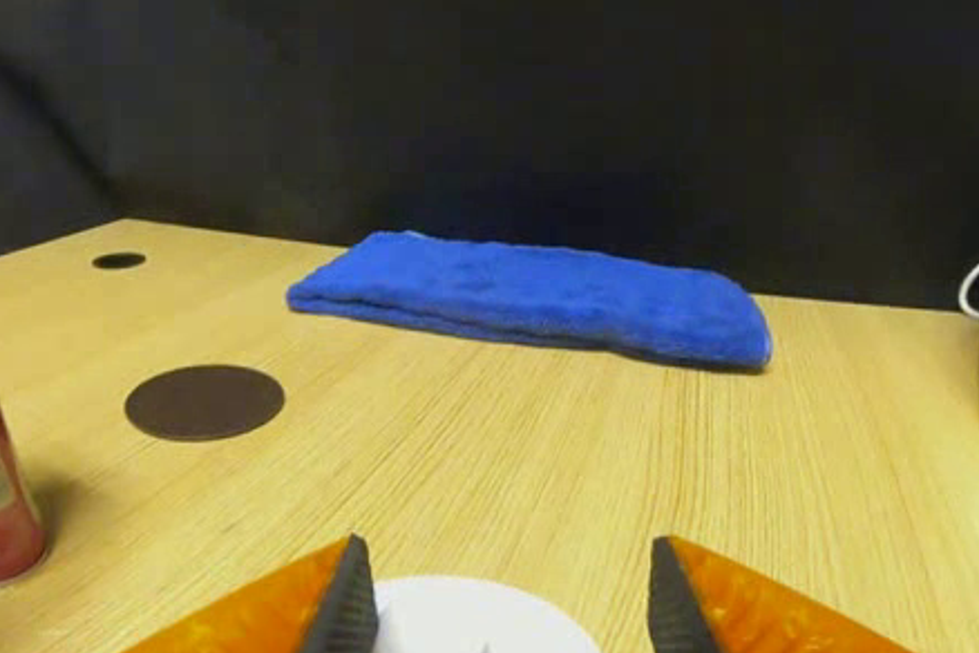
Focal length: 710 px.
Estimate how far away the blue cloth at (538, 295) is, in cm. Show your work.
Real size ≈ 36.1 cm
Endpoints: (319, 268), (765, 323)
Size in the image = √((765 - 319)² + (323 - 268)²) = 449 px
Depth = focal length · real size / size in the image = 710 · 36.1 / 449 = 57.1 cm
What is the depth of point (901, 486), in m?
0.312
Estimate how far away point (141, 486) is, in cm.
30.9
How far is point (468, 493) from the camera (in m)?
0.325
